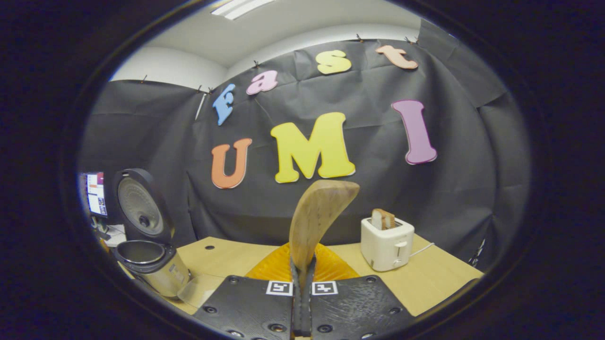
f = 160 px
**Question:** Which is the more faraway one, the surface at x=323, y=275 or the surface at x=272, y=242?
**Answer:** The surface at x=272, y=242.

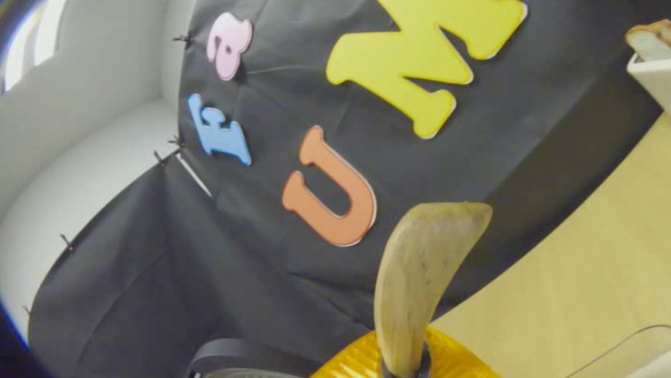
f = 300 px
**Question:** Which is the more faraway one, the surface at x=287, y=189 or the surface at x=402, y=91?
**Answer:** The surface at x=287, y=189.

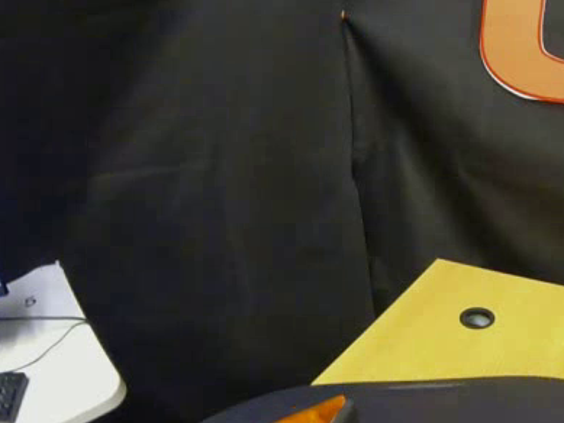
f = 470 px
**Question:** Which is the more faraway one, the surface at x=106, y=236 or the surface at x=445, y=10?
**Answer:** The surface at x=106, y=236.

